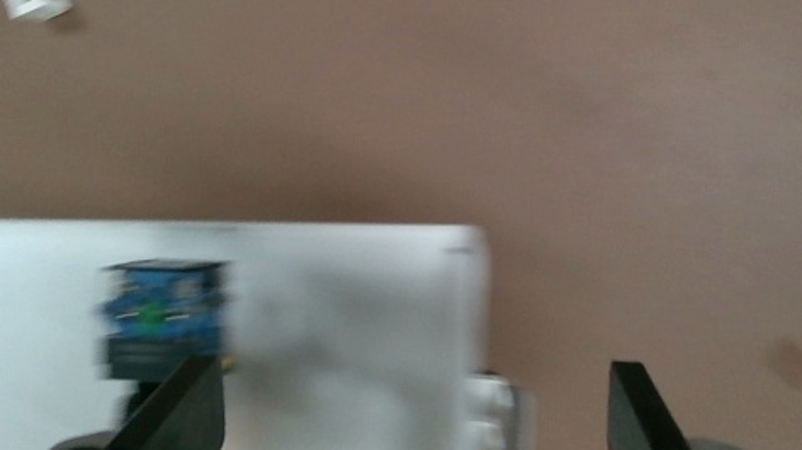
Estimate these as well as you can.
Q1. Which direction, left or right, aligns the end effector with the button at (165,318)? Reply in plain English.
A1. From what I can see, left.

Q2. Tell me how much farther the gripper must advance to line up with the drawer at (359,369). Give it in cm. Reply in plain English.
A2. Still 8.4 cm.

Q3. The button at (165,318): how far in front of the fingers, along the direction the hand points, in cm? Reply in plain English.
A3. 5.5 cm forward.

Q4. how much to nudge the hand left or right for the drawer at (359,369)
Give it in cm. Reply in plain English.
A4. I'd say 2.9 cm to the left.

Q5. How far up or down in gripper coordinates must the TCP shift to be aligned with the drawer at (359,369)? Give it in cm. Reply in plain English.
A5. Shift 4.1 cm down.

